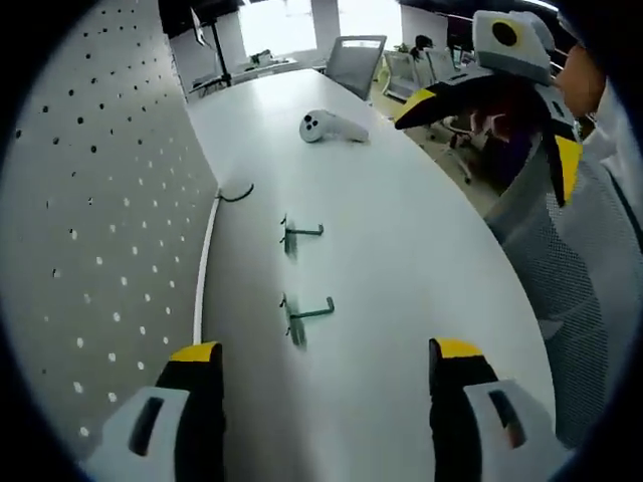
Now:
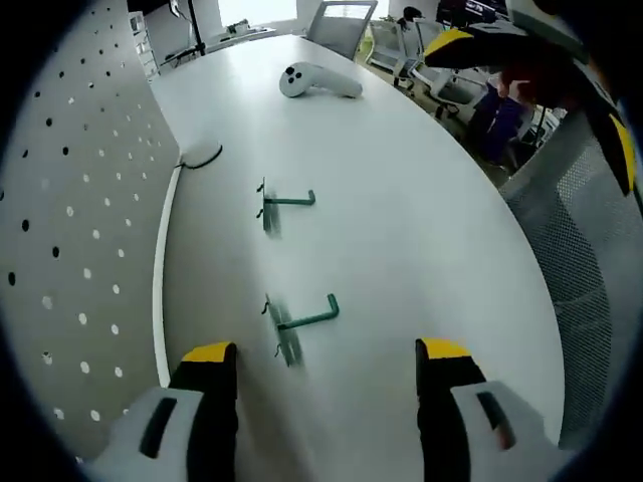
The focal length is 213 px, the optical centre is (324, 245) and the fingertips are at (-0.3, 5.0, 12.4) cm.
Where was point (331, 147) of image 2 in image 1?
[339, 189]
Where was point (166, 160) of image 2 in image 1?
[205, 190]
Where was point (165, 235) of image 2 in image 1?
[206, 253]
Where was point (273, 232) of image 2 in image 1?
[292, 255]
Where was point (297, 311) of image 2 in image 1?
[304, 307]
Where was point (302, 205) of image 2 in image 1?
[315, 235]
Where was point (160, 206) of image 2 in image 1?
[203, 230]
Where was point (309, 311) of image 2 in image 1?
[313, 307]
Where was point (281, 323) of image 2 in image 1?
[292, 314]
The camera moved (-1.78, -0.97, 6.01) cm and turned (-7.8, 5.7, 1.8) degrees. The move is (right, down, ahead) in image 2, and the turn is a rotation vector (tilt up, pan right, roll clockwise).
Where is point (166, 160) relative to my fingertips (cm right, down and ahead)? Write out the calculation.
Match in image 1: (205, 190)
Lens distortion: too large to triangulate
Depth by eye ≈ 16.8 cm
Right of the camera ≈ -17.0 cm
Down from the camera ≈ -9.2 cm
Offset = (right, down, depth) − fingertips = (-17.0, -9.2, 16.8) − (-0.3, 5.0, 12.4) = (-16.7, -14.2, 4.4) cm
Between the fingers? no
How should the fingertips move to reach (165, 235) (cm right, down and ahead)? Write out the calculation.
Match in image 1: (206, 253)
Lens distortion: too large to triangulate
Depth by eye ≈ 15.6 cm
Right of the camera ≈ -14.7 cm
Down from the camera ≈ -0.9 cm
Offset = (right, down, depth) − fingertips = (-14.7, -0.9, 15.6) − (-0.3, 5.0, 12.4) = (-14.4, -5.9, 3.2) cm
Between the fingers? no
